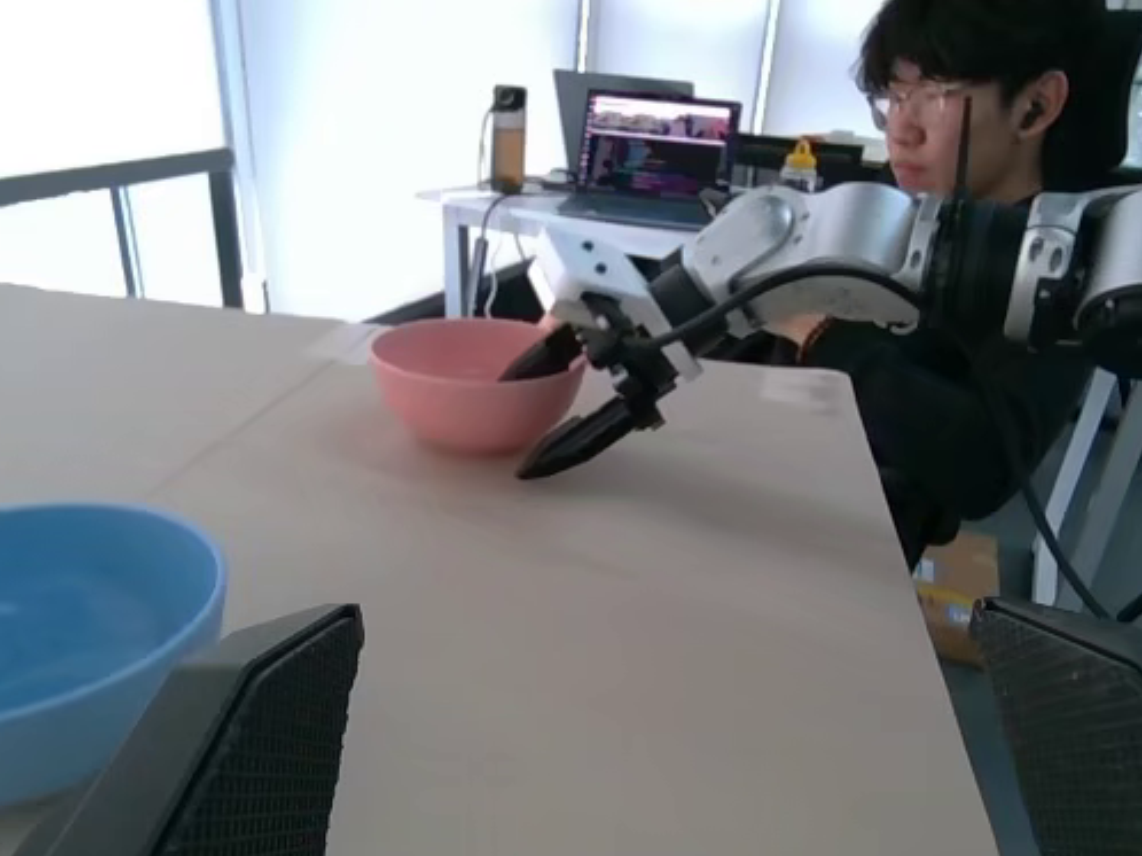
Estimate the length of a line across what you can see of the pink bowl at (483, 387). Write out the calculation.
Real size ≈ 11.4 cm
Edge pixels: (381, 387), (579, 387)
Apparent size = 579 − 381 = 198 px
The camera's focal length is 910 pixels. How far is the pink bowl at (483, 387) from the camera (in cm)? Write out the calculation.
Depth = focal length × real size ÷ apparent size = 910 × 11.4 ÷ 198 = 52.4 cm
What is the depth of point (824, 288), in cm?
43.4
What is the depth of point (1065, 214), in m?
0.397
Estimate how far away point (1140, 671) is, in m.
0.076
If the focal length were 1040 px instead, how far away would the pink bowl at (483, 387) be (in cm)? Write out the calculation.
Depth = focal length × real size ÷ apparent size = 1040 × 11.4 ÷ 198 = 59.9 cm
